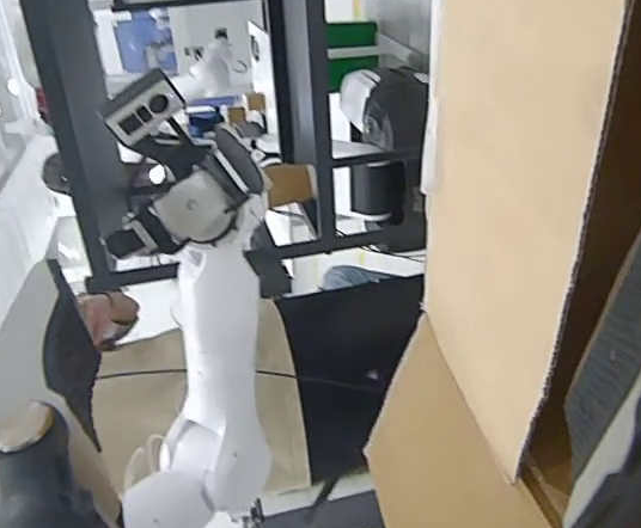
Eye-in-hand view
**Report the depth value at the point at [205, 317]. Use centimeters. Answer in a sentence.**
From the look of it, the point at [205, 317] is 63.6 cm from the camera.

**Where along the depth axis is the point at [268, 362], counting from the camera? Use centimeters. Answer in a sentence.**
Seen from the camera, the point at [268, 362] lies at a depth of 100.8 cm.

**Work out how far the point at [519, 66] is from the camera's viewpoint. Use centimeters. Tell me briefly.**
The point at [519, 66] is at a depth of 16.5 cm.

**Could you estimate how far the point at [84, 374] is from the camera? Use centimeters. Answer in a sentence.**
From the viewpoint of this photo, the point at [84, 374] is 10.5 cm away.

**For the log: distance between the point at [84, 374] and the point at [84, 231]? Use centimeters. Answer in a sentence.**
Between the point at [84, 374] and the point at [84, 231], the distance is 72.2 cm.

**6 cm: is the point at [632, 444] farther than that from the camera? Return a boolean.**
true

